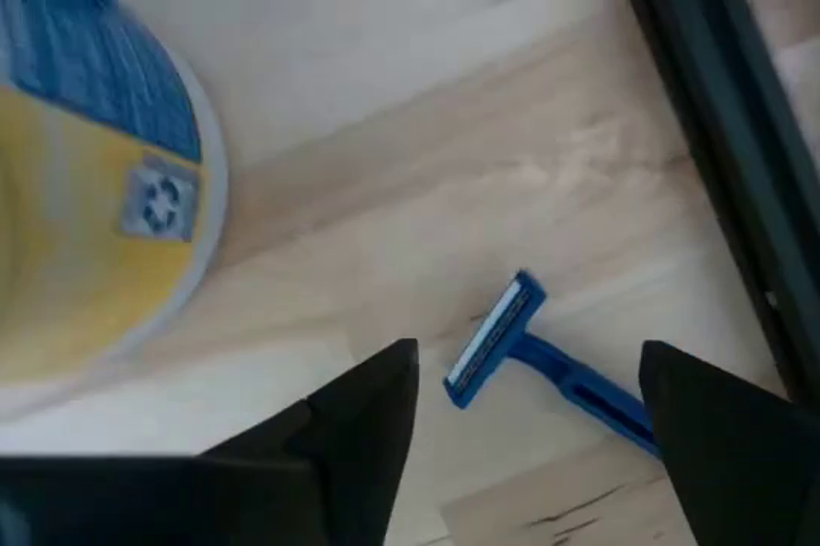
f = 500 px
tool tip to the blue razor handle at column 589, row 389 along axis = 0.9 in
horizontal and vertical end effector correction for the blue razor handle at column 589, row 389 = 0.8 in right; 0.9 in down
